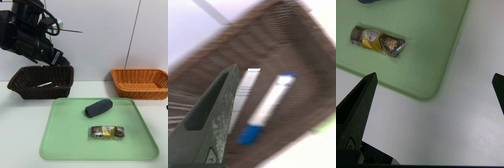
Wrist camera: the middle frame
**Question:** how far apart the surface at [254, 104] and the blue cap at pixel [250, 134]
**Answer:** About 54 millimeters.

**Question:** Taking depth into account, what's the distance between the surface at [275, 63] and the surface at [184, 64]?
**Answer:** Close to 156 millimeters.

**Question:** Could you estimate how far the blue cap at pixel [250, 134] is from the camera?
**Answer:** Estimated at 358 millimeters.

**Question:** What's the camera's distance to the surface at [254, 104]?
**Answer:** Maybe 367 millimeters.

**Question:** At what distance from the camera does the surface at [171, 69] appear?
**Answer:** Roughly 324 millimeters from the viewpoint.

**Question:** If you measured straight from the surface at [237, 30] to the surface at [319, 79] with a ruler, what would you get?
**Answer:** Around 161 millimeters, point to point.

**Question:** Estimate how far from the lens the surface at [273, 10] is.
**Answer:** 309 millimeters from the camera.

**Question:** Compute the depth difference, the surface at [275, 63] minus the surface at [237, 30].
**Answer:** Roughly 54 millimeters farther from the camera.

